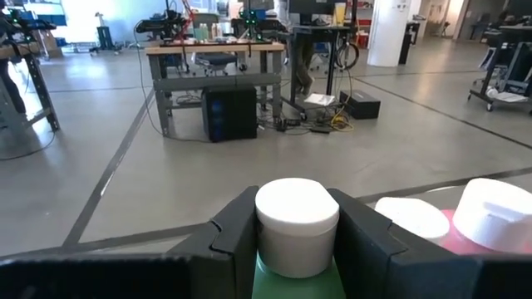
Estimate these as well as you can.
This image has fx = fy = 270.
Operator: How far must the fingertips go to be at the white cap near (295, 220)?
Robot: About 0.033 m from the white cap near (295, 220).
